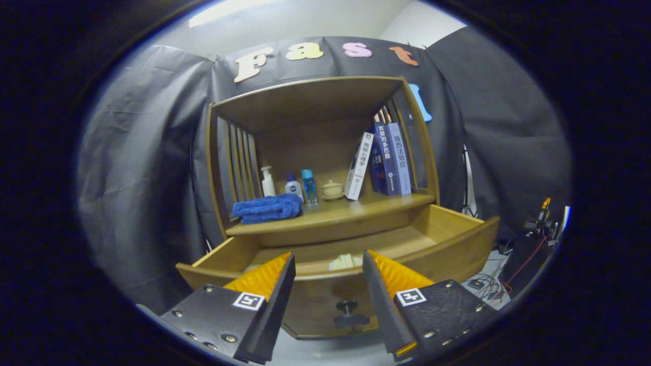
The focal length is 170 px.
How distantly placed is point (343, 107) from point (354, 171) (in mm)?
278

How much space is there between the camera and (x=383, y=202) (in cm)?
42.8

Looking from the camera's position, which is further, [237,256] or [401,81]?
[401,81]

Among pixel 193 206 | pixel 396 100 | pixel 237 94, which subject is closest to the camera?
pixel 396 100

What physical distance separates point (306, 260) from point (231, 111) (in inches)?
20.83

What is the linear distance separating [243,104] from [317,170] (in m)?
0.423

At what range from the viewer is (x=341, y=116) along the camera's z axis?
0.650 meters

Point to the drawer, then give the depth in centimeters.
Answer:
[448, 249], 16.1 centimeters

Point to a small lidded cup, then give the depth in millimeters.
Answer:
(332, 189), 601 millimeters

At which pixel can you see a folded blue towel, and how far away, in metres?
(267, 209), 0.398 metres

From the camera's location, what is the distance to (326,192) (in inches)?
24.04

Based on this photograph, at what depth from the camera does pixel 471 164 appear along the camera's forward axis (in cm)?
82.0

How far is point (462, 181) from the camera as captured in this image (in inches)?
33.84

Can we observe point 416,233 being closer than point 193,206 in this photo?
Yes

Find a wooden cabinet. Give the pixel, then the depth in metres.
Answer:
(324, 152), 0.709 metres

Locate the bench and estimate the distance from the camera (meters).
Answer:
(344, 211), 0.406 meters

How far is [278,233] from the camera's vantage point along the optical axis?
47.5 cm

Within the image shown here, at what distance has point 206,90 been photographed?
69.0 centimetres

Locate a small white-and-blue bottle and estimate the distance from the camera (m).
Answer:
(293, 187), 0.629 m

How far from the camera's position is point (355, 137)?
0.711m

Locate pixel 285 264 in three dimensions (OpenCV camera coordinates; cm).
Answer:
(-3.1, 7.1, 11.3)

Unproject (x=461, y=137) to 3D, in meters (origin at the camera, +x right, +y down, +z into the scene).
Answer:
(0.886, -0.354, 0.802)

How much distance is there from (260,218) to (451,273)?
1.417 ft
